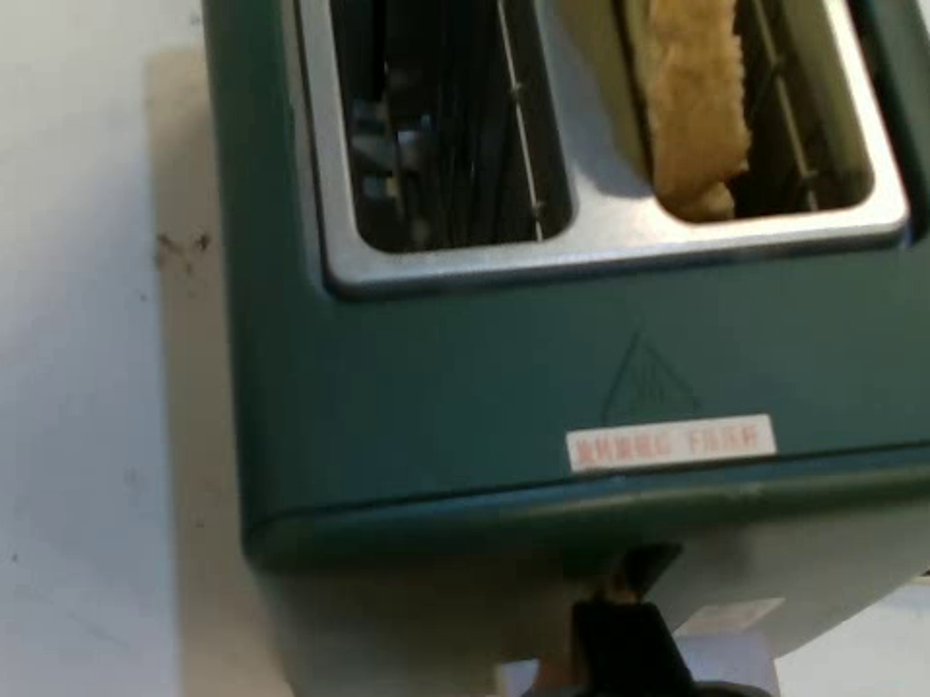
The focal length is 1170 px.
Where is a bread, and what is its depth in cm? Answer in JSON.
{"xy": [696, 98], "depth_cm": 18.1}
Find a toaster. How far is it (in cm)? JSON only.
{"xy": [564, 389], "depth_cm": 17.6}
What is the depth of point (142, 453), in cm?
35.3
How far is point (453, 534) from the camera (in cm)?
17.1
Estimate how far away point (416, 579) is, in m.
0.18
